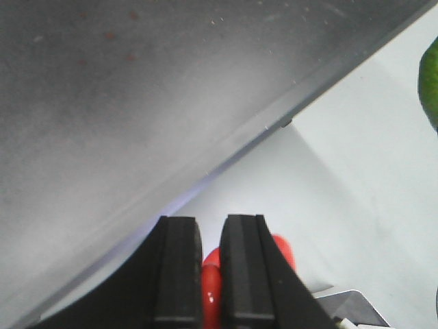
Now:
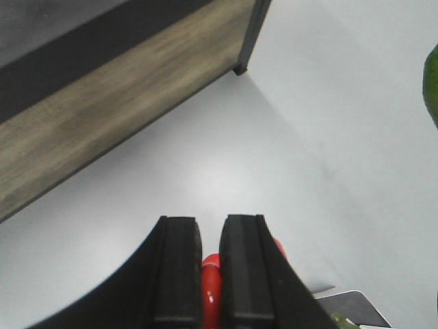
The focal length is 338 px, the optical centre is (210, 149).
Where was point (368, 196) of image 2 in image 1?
[425, 257]
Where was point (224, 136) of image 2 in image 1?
[272, 195]
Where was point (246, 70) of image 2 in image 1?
[290, 121]
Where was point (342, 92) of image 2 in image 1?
[391, 143]
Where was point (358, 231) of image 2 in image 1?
[417, 296]
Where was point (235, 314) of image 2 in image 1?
on the gripper
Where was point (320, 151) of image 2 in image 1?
[373, 209]
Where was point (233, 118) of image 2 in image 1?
[280, 175]
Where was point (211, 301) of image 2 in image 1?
moved
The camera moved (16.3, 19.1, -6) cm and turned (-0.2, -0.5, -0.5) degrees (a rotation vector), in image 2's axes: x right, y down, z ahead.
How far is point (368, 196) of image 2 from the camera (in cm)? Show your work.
Same point in image 1: (425, 257)
Lens distortion: small
Without the rotation = (425, 257) rotated by (0.2, 0.5, 0.5) degrees = (428, 258)
Parallax in y = 258 - 196 = 62 px
Pixels from centre = 258 - 149 = 109 px
Depth = (focal length × move down - pixels from centre × move ahead) / parallax = (338 × 19.1 - 109 × (-6)) / 62 = (6455.8 - (-654)) / 62 = 7109.8 / 62 = 114.7 cm
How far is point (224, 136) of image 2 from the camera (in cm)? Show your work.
Same point in image 1: (272, 195)
Lens distortion: small
Without the rotation = (272, 195) rotated by (0.2, 0.5, 0.5) degrees = (275, 194)
Parallax in y = 194 - 136 = 58 px
Pixels from centre = 194 - 149 = 45 px
Depth = (focal length × move down - pixels from centre × move ahead) / parallax = (338 × 19.1 - 45 × (-6)) / 58 = (6455.8 - (-270)) / 58 = 6725.8 / 58 = 116.0 cm
